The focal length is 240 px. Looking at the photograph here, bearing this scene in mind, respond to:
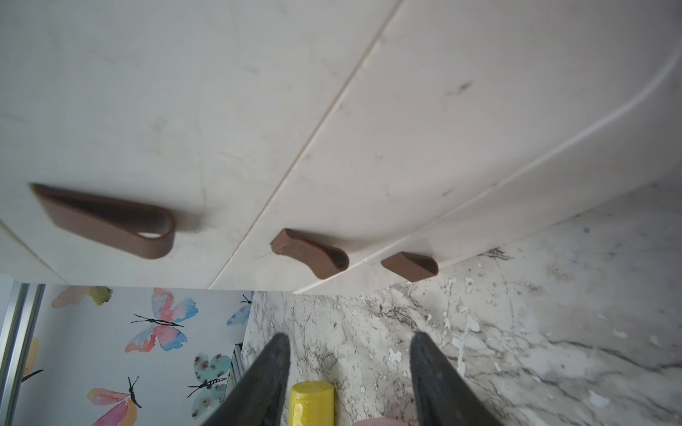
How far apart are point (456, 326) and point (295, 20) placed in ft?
0.639

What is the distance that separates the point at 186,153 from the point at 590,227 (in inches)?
7.32

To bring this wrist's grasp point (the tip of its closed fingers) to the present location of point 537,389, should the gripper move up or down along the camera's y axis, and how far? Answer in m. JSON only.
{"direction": "down", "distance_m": 0.042}

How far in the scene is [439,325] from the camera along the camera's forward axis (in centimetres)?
18.5

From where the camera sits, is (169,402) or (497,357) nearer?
(497,357)

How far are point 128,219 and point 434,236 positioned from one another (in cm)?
13.6

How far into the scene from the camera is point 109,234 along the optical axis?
0.077 metres

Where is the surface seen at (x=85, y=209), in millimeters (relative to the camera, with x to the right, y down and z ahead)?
(-79, 0, 73)

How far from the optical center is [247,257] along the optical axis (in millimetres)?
132

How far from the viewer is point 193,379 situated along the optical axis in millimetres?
596

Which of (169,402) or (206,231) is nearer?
(206,231)

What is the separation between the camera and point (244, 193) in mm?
83

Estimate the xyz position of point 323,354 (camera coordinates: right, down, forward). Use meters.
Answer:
(-0.025, 0.171, 0.307)

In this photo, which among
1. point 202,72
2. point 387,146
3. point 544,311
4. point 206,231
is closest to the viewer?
point 202,72

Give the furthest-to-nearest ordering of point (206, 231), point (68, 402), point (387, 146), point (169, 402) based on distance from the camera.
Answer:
point (169, 402), point (68, 402), point (206, 231), point (387, 146)

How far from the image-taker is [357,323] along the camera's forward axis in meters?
0.263

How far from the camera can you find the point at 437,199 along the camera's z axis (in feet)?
0.324

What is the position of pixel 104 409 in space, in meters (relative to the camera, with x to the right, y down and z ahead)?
(-0.508, 0.393, 0.508)

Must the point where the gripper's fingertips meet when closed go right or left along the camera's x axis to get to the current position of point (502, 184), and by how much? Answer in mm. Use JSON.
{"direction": "right", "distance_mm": 62}

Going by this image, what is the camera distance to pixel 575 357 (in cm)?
12.3

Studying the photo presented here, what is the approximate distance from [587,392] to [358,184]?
0.495 ft

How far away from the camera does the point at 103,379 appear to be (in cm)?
50.9

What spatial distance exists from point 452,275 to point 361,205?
12.6cm

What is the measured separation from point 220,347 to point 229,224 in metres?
0.678

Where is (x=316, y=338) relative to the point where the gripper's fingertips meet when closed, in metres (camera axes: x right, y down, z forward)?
(-0.036, 0.111, 0.230)

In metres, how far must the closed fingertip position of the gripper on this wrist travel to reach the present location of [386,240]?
0.057
